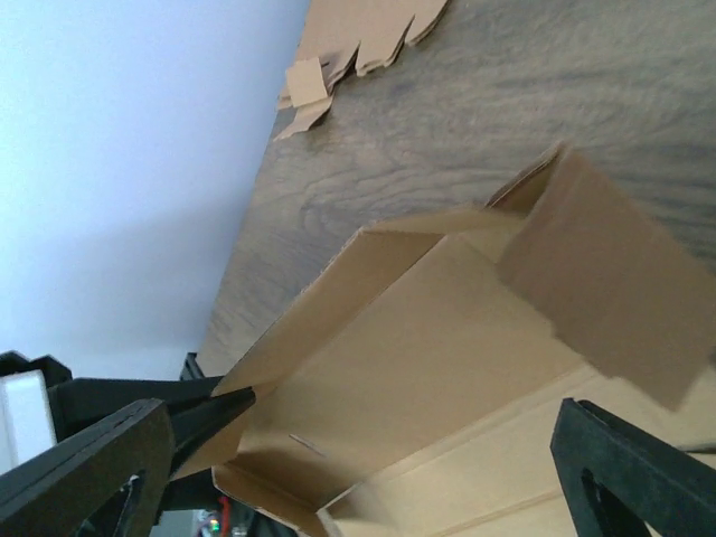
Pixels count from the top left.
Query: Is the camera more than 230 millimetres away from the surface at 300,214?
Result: yes
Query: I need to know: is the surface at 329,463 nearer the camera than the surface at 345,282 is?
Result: no
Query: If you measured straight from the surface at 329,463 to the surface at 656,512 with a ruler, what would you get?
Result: 249 millimetres
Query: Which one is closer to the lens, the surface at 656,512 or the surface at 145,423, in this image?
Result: the surface at 656,512
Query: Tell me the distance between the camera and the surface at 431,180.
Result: 360 millimetres
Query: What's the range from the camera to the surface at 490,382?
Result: 228 millimetres
